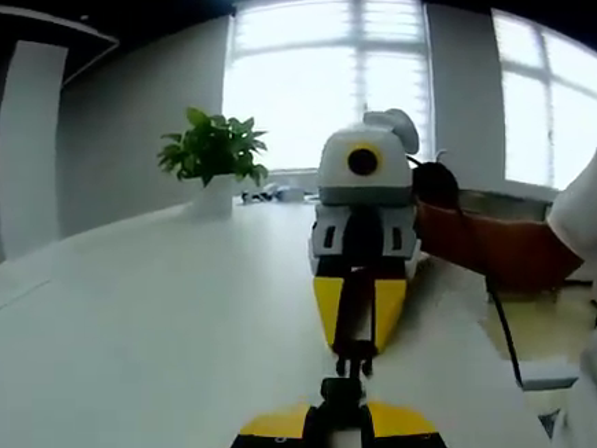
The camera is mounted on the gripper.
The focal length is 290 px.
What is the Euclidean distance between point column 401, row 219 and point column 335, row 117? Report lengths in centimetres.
223.7 cm
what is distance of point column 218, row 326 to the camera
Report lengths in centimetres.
20.3 cm
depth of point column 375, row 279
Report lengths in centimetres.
18.6 cm
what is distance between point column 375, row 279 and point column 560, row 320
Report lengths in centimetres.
238.0 cm
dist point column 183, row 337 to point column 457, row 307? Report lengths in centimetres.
21.8 cm
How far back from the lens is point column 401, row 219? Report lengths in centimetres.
22.7 cm
